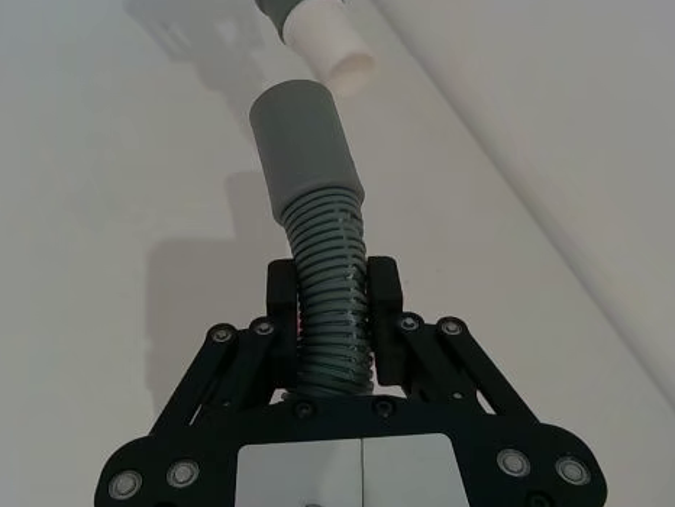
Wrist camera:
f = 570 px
Taking depth into account, the spot at pixel <457, 458> and the spot at pixel <39, 355> are 0.195 meters apart.
The estimated distance from the spot at pixel <386, 328> to the spot at pixel <199, 426> is 0.054 meters.
Relative to the camera, the spot at pixel <199, 426> sits at a depth of 0.119 meters.
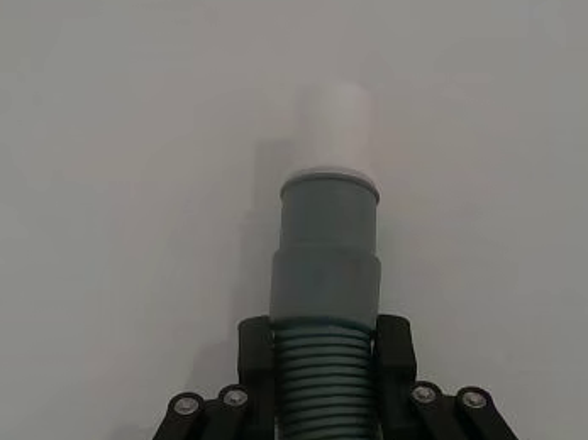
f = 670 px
Taking depth into account, the spot at pixel <183, 100> and the spot at pixel <136, 261> are 0.051 meters apart.
The estimated distance from the spot at pixel <261, 14> to the spot at pixel <29, 342> is 0.117 meters.
Relative to the camera, the spot at pixel <570, 234> sits at a depth of 0.170 meters.
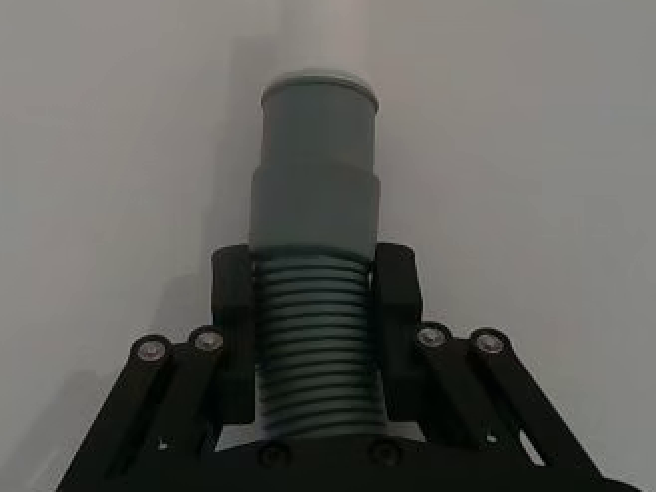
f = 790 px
Taking depth into account, the spot at pixel <274, 18> and the spot at pixel <112, 379> are 0.093 meters apart.
The estimated distance from the spot at pixel <651, 234> to the spot at pixel <20, 212> is 0.133 meters.
Relative to the camera, the spot at pixel <651, 234> sits at a depth of 0.166 meters.
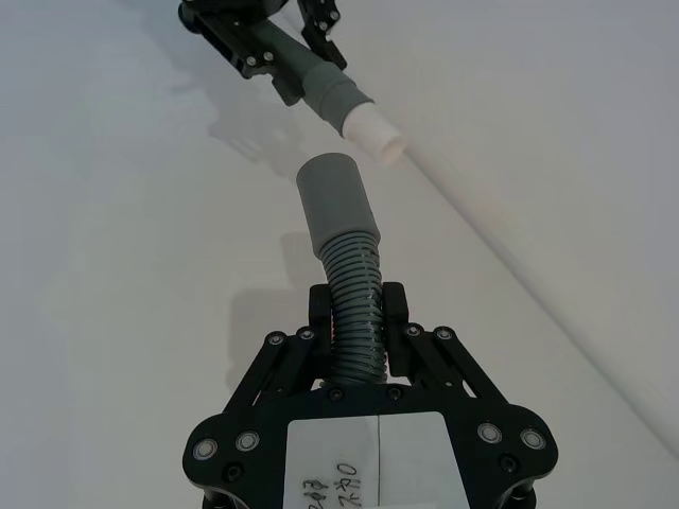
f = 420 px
Taking depth into account, the spot at pixel <402, 51> and the spot at pixel <649, 469> are 0.439 meters apart.
The estimated distance from the spot at pixel <179, 441> to the spot at pixel <240, 125> is 0.287 meters.
Relative to the camera, the spot at pixel <27, 187> sits at a depth of 0.302 meters.
